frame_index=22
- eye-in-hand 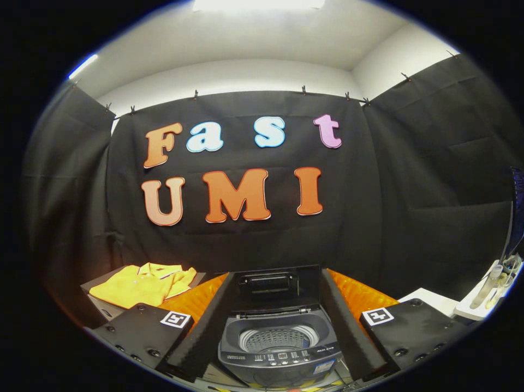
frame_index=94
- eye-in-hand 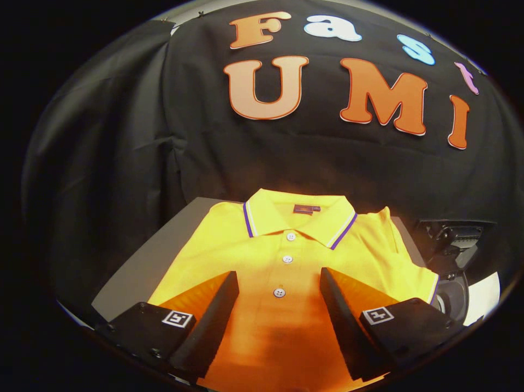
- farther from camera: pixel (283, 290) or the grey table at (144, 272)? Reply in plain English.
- That would be the grey table at (144, 272).
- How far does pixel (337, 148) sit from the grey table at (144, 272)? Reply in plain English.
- My estimate is 0.690 metres.
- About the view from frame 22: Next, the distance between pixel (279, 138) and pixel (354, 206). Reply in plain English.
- That's roughly 0.686 metres.
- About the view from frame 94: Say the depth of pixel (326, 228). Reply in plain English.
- About 0.250 metres from the camera.
